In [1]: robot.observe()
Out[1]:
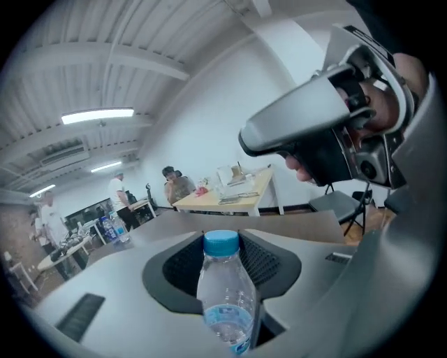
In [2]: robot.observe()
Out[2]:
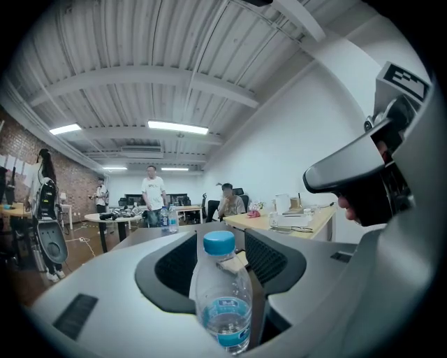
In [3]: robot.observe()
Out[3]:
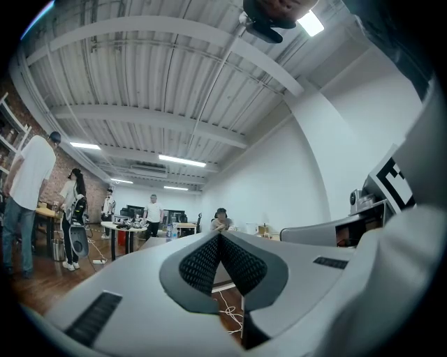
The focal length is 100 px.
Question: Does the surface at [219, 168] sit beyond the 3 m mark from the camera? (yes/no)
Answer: yes

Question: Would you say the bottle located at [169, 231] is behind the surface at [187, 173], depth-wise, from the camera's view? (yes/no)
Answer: no

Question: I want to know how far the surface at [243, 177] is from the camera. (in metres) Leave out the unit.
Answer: 2.83

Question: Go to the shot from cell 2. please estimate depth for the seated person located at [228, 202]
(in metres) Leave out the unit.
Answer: 2.05

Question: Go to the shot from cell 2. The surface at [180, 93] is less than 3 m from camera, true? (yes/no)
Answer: yes

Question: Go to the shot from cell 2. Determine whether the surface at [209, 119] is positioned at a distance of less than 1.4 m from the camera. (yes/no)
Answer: no

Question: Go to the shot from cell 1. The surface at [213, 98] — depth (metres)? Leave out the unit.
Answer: 1.57

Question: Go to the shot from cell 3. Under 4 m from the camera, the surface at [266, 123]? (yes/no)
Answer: yes

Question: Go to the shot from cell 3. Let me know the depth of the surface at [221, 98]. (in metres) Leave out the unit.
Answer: 1.73

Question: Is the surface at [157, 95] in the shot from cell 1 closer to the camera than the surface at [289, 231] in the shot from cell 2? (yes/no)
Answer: no

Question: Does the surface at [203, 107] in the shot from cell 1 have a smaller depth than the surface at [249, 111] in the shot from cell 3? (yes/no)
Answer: yes

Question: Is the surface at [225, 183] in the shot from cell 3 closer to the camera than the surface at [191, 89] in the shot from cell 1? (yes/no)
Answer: no

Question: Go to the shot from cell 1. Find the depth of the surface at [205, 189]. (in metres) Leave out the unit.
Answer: 1.21

